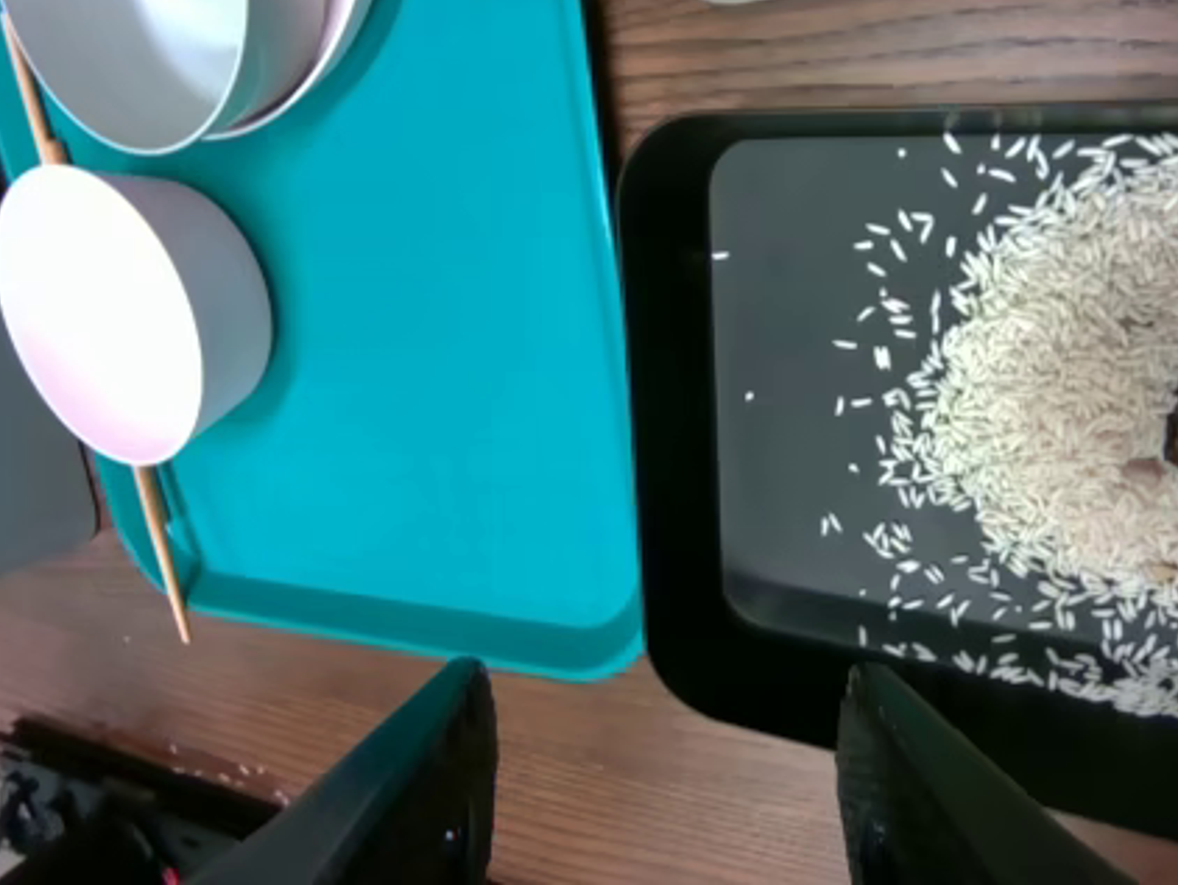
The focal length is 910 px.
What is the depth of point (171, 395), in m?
0.359
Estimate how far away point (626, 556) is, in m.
0.332
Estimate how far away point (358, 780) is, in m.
0.067
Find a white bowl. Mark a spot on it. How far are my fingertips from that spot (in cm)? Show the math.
Where the fingertips would meet: at (660, 711), depth ≈ 9.5 cm
White bowl: at (127, 272), depth ≈ 35.6 cm
Forward = object depth - fingertip depth = 35.6 - 9.5 = 26.1 cm
Right of the fingertips ≈ -21.1 cm
Down from the fingertips ≈ -7.7 cm
Distance = √(forward² + right² + down²) = √(26.1² + (-21.1)² + (-7.7)²) = 34.4 cm
